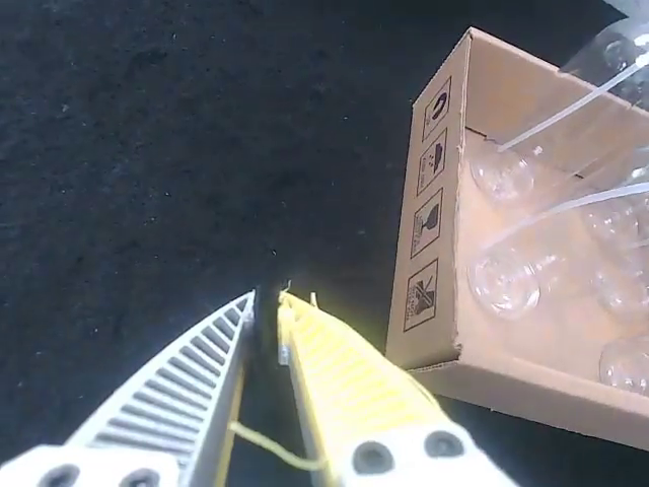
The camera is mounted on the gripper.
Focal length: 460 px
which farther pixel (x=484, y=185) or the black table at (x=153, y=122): Pixel (x=484, y=185)
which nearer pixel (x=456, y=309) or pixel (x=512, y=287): Pixel (x=456, y=309)
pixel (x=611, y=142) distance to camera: 233 mm
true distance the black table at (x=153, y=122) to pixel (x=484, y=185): 166 mm
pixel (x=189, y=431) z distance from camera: 84 mm
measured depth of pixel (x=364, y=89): 245 mm
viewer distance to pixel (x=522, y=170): 254 mm
